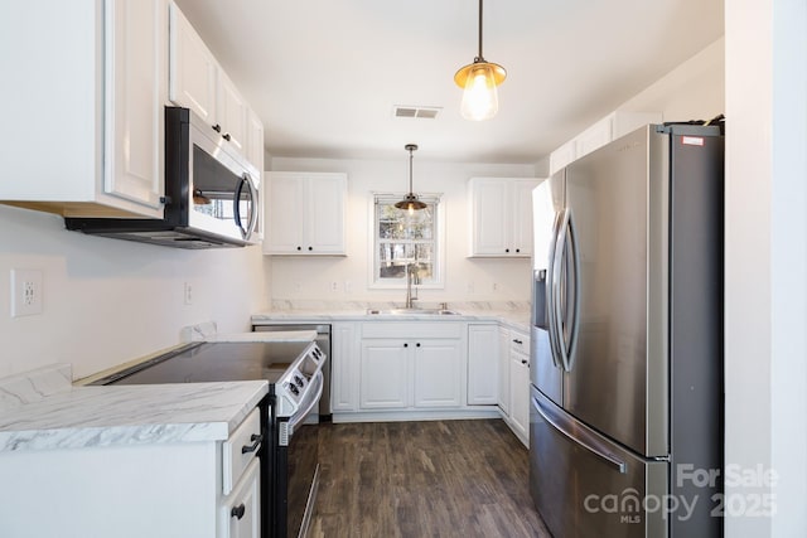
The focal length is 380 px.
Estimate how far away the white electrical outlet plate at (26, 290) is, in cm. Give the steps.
Opposite edges: (26, 269), (26, 316)
Actual size: about 13.7 cm
Apparent size = 316 - 269 = 47 px
Distance from the camera = focal length * actual size / apparent size = 380 * 13.7 / 47 = 110.8 cm
